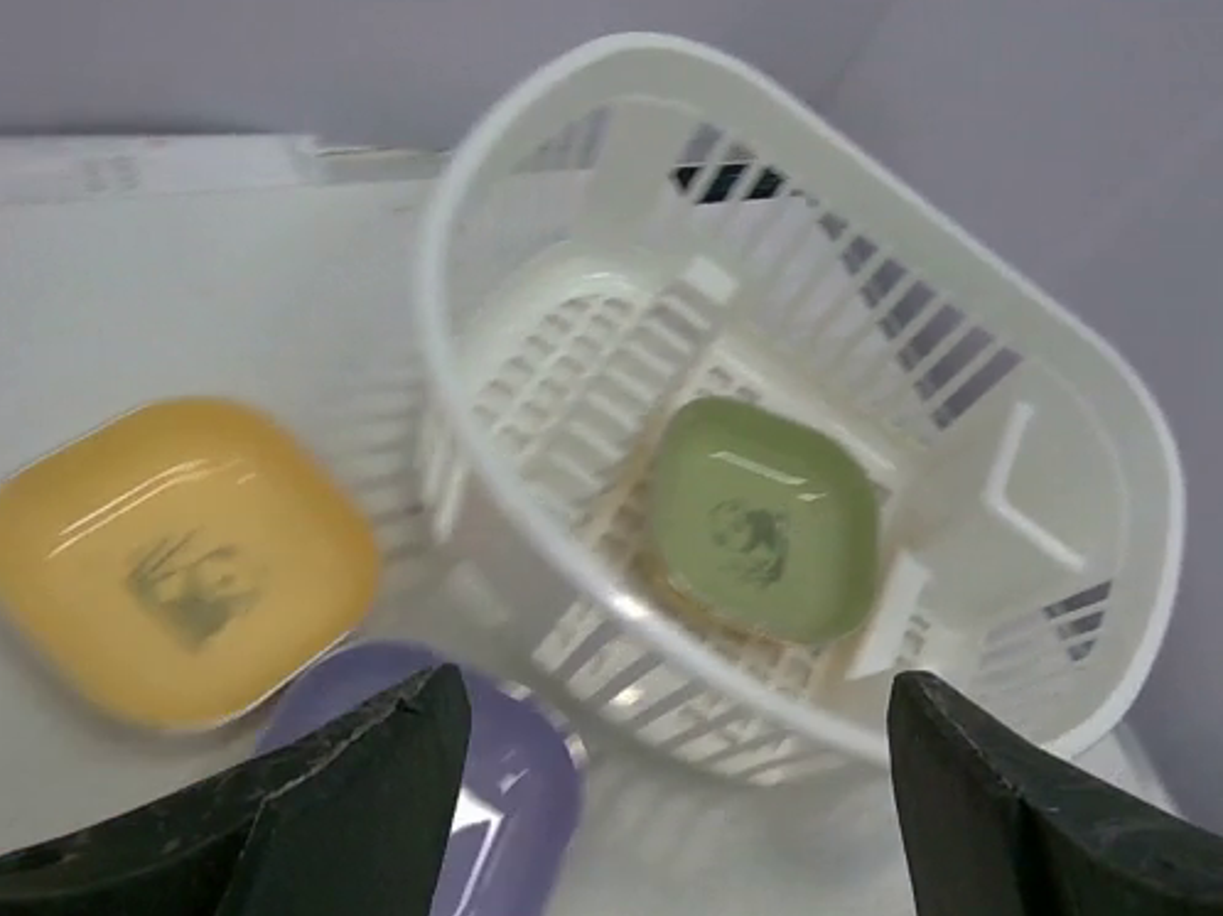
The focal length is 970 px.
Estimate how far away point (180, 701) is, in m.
0.42
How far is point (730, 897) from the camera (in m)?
0.50
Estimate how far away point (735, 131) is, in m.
0.53
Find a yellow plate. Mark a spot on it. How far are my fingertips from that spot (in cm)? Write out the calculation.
Where the fingertips would meet: pixel (673, 690), depth ≈ 14.9 cm
Yellow plate: pixel (178, 558), depth ≈ 44.6 cm
Forward = object depth - fingertip depth = 44.6 - 14.9 = 29.7 cm
Right of the fingertips ≈ -24.2 cm
Down from the fingertips ≈ -2.7 cm
Distance = √(forward² + right² + down²) = √(29.7² + (-24.2)² + (-2.7)²) = 38.4 cm
